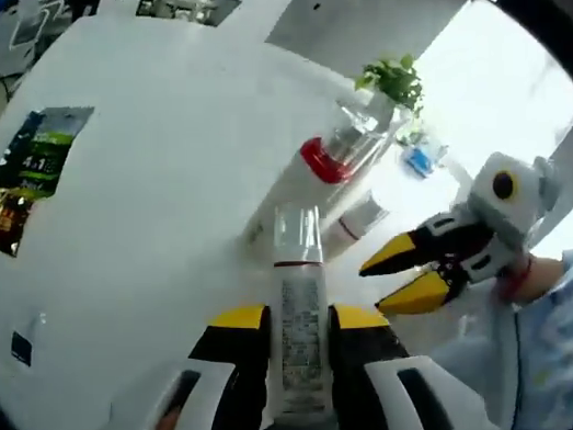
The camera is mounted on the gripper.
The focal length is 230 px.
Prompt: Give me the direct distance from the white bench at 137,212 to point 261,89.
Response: approx. 0.457 meters

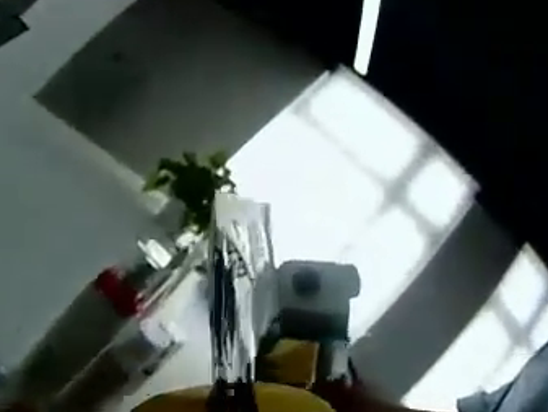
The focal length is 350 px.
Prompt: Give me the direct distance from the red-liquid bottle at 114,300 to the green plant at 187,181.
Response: approx. 1.110 meters

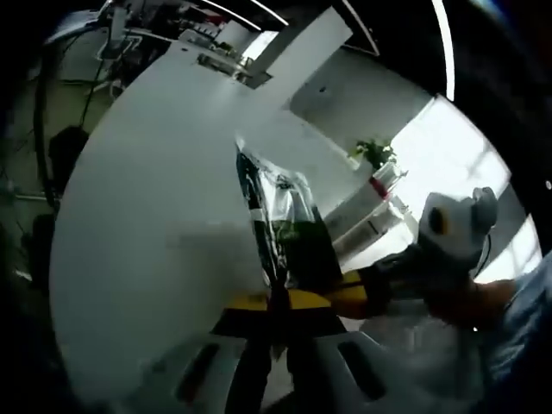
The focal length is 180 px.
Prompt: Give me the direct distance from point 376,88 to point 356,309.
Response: approx. 3.372 meters

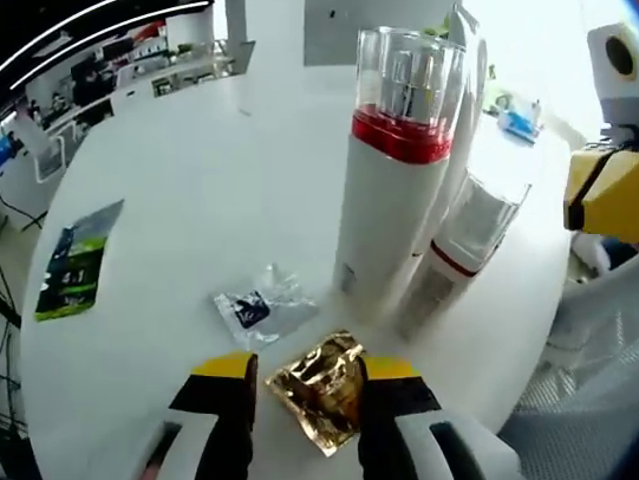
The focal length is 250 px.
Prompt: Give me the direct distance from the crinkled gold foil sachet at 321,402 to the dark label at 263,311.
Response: approx. 0.075 meters

